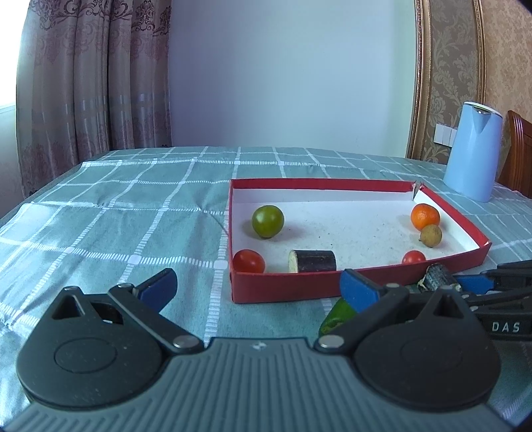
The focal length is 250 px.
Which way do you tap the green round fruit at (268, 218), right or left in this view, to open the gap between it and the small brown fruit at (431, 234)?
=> left
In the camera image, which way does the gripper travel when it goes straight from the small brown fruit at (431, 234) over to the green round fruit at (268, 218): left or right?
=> left
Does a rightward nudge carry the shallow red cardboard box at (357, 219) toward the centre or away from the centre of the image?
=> away from the centre
